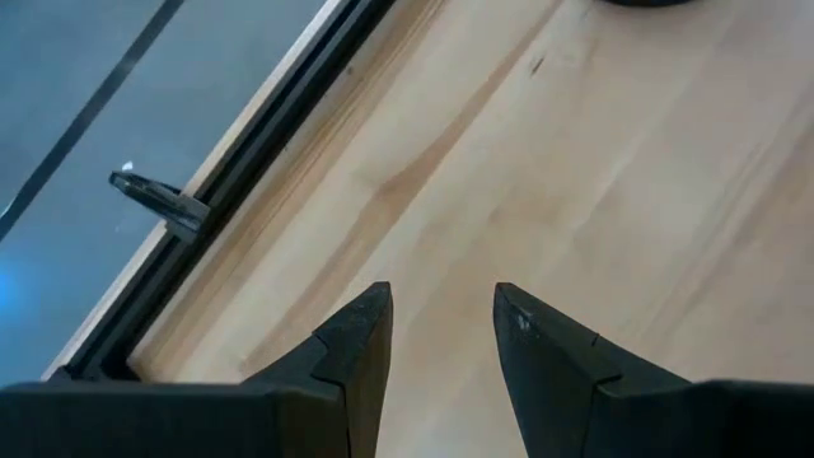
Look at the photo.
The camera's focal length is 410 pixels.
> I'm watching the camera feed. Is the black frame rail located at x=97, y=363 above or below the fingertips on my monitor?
below
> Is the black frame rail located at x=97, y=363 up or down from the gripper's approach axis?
down
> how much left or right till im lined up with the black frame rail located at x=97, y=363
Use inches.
8.2 in left
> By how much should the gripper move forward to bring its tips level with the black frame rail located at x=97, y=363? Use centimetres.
11.8 cm
